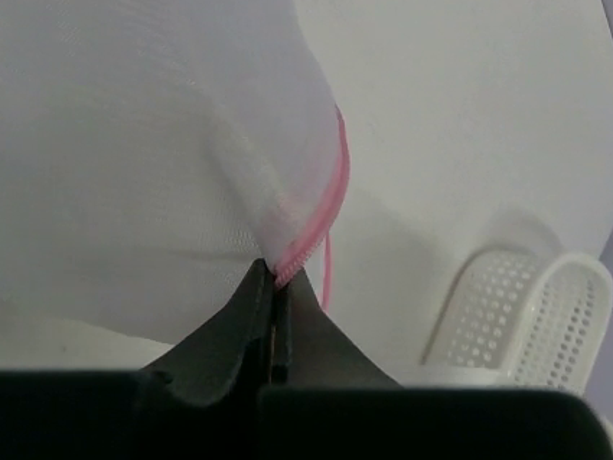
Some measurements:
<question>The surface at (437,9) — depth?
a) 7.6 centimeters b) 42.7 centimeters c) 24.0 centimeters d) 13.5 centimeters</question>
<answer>b) 42.7 centimeters</answer>
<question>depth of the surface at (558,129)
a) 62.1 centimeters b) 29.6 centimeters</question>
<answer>a) 62.1 centimeters</answer>
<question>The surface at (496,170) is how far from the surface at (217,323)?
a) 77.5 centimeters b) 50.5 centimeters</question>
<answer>b) 50.5 centimeters</answer>
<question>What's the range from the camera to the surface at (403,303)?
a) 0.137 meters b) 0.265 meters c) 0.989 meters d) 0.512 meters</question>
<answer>d) 0.512 meters</answer>
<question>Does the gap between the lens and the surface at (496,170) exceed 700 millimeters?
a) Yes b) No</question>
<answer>b) No</answer>
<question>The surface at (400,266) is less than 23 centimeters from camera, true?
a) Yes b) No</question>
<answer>b) No</answer>
